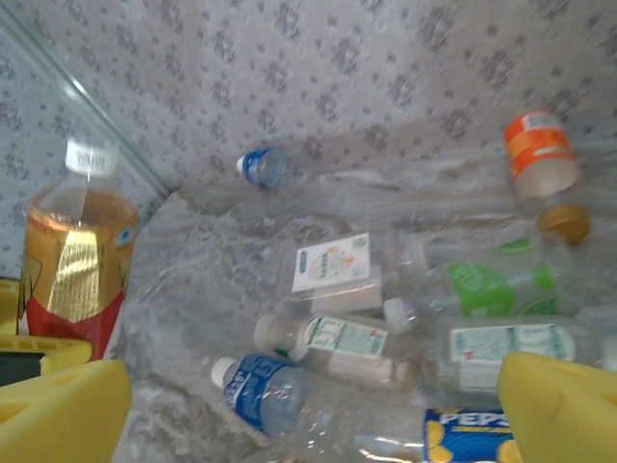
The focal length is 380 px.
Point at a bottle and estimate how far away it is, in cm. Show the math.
Location: (80, 229)
Edge pixels: (64, 336), (94, 148)
Size in pixels = √((94 − 64)² + (336 − 148)²) = 190 px
Actual size ≈ 13.2 cm
Depth = focal length × actual size / size in pixels = 380 × 13.2 / 190 = 26.4 cm
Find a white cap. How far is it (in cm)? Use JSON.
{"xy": [217, 375], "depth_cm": 38.2}
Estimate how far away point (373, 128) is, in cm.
56.1
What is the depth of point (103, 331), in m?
0.27
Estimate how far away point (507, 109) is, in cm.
46.6
